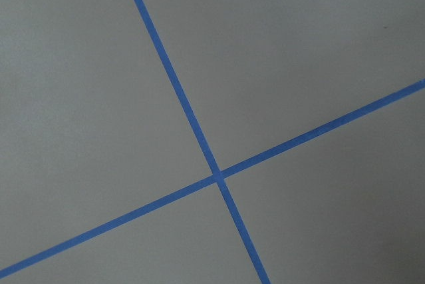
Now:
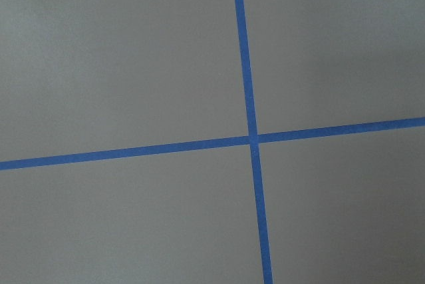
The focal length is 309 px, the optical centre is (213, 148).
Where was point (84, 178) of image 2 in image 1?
[81, 259]
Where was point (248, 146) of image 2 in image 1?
[215, 184]
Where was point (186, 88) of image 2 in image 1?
[145, 151]
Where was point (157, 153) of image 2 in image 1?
[138, 216]
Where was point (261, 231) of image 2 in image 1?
[253, 257]
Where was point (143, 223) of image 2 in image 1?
[145, 283]
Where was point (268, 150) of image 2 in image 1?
[234, 182]
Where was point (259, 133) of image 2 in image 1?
[221, 169]
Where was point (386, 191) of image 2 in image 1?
[351, 184]
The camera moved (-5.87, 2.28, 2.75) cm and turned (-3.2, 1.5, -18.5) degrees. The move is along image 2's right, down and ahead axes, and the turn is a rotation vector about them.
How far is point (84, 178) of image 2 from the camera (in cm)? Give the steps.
In image 1: (81, 259)
Lens distortion: small
With the camera's turn undone = (81, 259) rotated by (3.2, -1.5, 18.5) degrees = (48, 193)
Disparity in x = 48 - 84 = -36 px
Pixels from centre = 48 - 213 = -165 px
Depth = (focal length · move right - pixels from centre · move ahead) / disparity = (309 · (-5.87) - (-165) · 2.75) / (-36) = (-1813.83 - (-453.75)) / (-36) = -1360.08 / (-36) = 37.8 cm
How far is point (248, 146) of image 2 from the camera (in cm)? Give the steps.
In image 1: (215, 184)
Lens distortion: small
With the camera's turn undone = (215, 184) rotated by (3.2, -1.5, 18.5) degrees = (198, 164)
Disparity in x = 198 - 248 = -50 px
Pixels from centre = 198 - 213 = -15 px
Depth = (focal length · move right - pixels from centre · move ahead) / disparity = (309 · (-5.87) - (-15) · 2.75) / (-50) = (-1813.83 - (-41.25)) / (-50) = -1772.58 / (-50) = 35.5 cm
